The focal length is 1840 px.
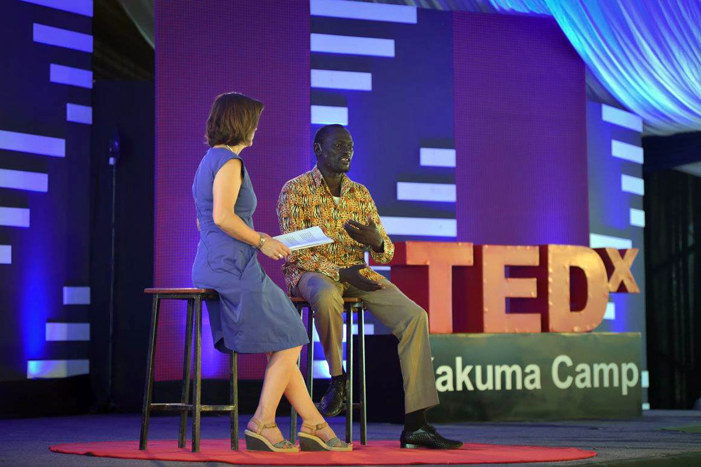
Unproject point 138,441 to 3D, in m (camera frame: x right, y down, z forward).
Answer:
(-0.88, 0.86, 7.62)

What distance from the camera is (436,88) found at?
522 inches

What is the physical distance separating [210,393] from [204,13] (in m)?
2.57

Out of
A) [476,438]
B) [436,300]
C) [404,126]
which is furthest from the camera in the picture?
[404,126]

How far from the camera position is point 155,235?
39.4 feet

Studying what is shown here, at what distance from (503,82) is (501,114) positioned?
0.84ft

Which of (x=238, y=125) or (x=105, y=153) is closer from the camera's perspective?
(x=238, y=125)

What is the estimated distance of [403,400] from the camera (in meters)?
10.4

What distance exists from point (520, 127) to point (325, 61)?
1.68 meters

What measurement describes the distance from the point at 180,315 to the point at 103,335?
1.24m

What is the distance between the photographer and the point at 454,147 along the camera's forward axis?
43.3 feet

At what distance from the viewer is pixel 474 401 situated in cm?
1081

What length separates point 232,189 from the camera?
251 inches

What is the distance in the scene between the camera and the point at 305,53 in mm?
12705

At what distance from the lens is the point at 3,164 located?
11.8 meters

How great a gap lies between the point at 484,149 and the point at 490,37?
0.86 m

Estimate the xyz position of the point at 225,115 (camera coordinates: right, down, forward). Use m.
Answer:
(-0.45, -0.42, 6.59)

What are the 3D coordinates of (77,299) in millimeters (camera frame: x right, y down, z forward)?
(-1892, 459, 12720)

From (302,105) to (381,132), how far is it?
2.10 feet

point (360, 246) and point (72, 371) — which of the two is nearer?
point (360, 246)

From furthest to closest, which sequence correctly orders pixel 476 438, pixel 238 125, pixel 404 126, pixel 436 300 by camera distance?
pixel 404 126, pixel 436 300, pixel 476 438, pixel 238 125

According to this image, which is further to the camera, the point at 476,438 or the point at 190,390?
the point at 190,390

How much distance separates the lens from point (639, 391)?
38.9 feet
